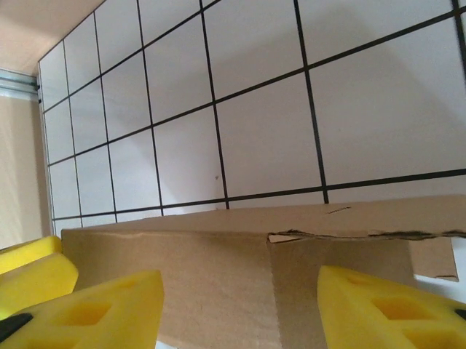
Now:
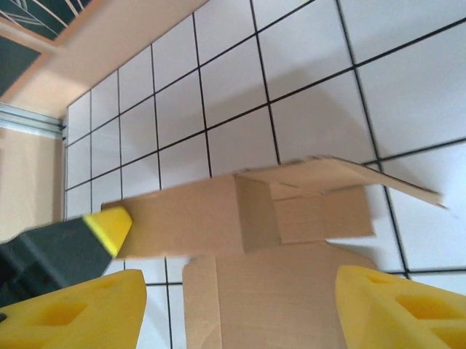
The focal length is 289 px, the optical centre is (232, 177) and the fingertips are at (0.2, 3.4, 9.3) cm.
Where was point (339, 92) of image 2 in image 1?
[424, 57]
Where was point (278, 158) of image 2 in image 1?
[319, 151]
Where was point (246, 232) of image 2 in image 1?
out of view
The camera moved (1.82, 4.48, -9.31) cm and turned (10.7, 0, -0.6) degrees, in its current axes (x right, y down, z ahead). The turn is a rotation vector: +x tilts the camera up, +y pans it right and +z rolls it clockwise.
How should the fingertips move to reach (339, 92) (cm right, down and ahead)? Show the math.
Match in image 1: (424, 57)
Lens distortion: small
Corrected for the turn = (424, 57) rotated by (-10.7, 0, 0.6) degrees = (414, 118)
Shift in x = 414 - 339 = 75 px
Pixels from centre = 414 - 232 = 182 px
Depth = (focal length * move right - pixels from centre * move ahead) / shift = (289 * 1.82 - 182 * (-9.31)) / 75 = (525.98 - (-1694.42)) / 75 = 2220.4 / 75 = 29.6 cm
Right of the camera = (x - centre x) * depth / focal length = (339 - 232) * 29.6 / 289 = 11.0 cm
Down from the camera = (y - centre y) * depth / focal length = (92 - 177) * 29.6 / 289 = -8.7 cm
From the fingertips = (right, down, depth) - fingertips = (11.0, -8.7, 29.6) - (0.2, 3.4, 9.3) = (10.8, -12.1, 20.3) cm
If I closed now, would that point be between the fingertips? no
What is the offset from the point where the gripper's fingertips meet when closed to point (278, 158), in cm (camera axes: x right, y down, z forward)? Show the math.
Match in image 1: (319, 151)
Lens distortion: small
Corrected for the turn = (319, 151) rotated by (-10.7, 0, 0.6) degrees = (319, 206)
Shift in y = 206 - 158 = 48 px
Pixels from centre = 206 - 177 = 29 px
Depth = (focal length * move down - pixels from centre * move ahead) / shift = (289 * 4.48 - 29 * (-9.31)) / 48 = (1294.72 - (-269.99)) / 48 = 1564.71 / 48 = 32.6 cm
Right of the camera = (x - centre x) * depth / focal length = (278 - 232) * 32.6 / 289 = 5.2 cm
Down from the camera = (y - centre y) * depth / focal length = (158 - 177) * 32.6 / 289 = -2.1 cm
From the fingertips = (right, down, depth) - fingertips = (5.2, -2.1, 32.6) - (0.2, 3.4, 9.3) = (5.0, -5.5, 23.3) cm
If I closed now, would that point be between the fingertips? no
